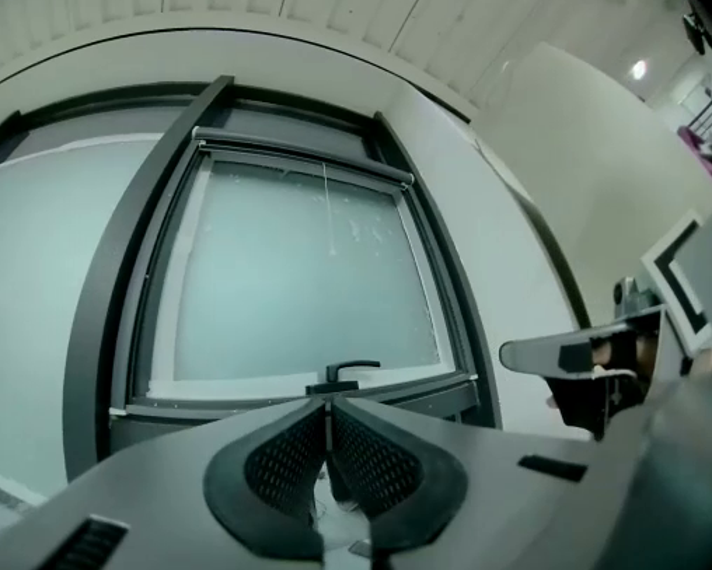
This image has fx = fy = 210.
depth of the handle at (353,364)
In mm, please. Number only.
460
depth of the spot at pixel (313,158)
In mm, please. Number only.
672
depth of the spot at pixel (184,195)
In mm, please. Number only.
446
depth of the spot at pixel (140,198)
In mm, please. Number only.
311
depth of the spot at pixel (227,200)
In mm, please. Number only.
542
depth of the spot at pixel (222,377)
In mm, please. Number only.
354
